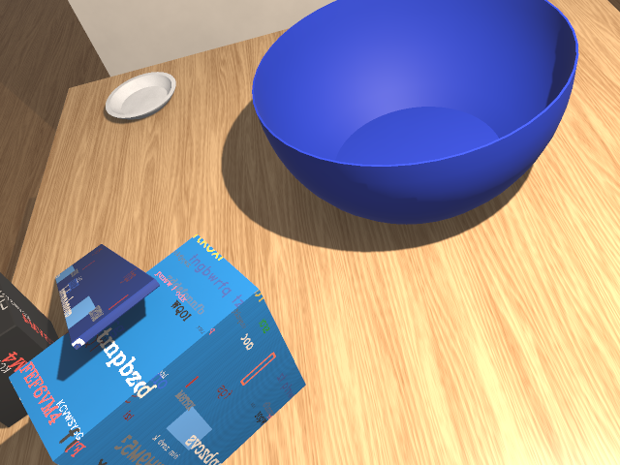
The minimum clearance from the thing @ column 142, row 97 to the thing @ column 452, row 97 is 0.179m.
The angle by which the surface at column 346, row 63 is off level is 69°.
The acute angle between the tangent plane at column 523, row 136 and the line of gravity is 2°.
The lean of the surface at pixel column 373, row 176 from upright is 2°.
